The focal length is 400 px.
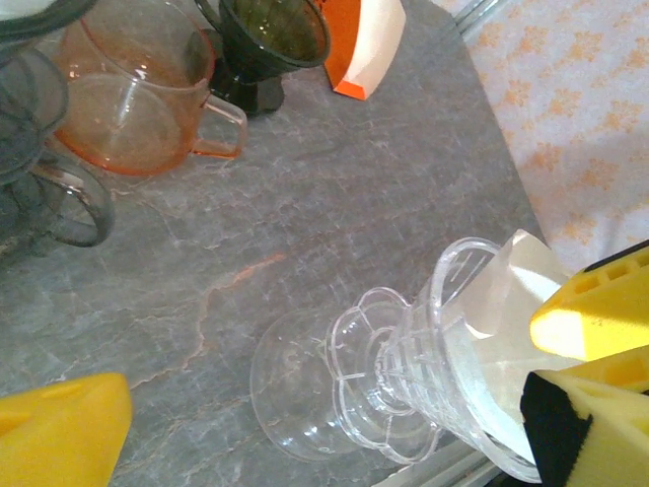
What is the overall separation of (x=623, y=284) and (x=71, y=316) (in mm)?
276

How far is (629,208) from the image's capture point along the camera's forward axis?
628 mm

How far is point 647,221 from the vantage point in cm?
61.0

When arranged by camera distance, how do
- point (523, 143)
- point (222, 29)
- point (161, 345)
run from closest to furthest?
point (161, 345) → point (222, 29) → point (523, 143)

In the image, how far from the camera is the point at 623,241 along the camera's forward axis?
24.98 inches

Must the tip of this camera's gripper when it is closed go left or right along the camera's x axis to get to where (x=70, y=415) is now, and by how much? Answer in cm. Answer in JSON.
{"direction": "left", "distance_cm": 4.8}

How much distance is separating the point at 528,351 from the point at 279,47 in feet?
1.031

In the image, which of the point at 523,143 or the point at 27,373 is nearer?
the point at 27,373

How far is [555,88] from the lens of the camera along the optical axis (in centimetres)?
71.1

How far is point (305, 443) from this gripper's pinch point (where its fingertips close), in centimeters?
22.3

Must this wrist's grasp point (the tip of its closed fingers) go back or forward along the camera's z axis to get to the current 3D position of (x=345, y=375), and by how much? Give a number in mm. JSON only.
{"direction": "forward", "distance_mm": 117}

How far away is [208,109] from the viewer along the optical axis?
26.0 cm

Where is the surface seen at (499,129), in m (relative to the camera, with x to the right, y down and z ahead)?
(0.331, -0.212, 0.730)

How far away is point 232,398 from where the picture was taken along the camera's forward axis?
0.270m

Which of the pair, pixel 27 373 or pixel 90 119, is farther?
pixel 90 119

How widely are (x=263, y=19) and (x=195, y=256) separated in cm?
22.2

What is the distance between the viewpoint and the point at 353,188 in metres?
0.424

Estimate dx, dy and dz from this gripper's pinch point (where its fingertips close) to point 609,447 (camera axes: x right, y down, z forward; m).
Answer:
(0.047, -0.001, -0.028)

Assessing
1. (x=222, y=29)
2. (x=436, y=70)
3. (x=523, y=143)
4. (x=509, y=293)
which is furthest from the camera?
(x=523, y=143)

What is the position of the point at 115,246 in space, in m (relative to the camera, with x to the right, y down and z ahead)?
(-0.135, 0.001, 0.261)

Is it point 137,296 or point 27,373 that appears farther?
point 137,296

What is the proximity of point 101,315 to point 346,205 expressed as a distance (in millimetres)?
245

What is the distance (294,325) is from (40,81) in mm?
225

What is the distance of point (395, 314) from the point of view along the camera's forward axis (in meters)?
0.245

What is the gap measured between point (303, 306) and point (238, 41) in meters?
0.215

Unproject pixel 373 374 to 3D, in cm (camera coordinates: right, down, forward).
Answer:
(3.0, 7.1, 21.8)

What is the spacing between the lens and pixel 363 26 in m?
0.414
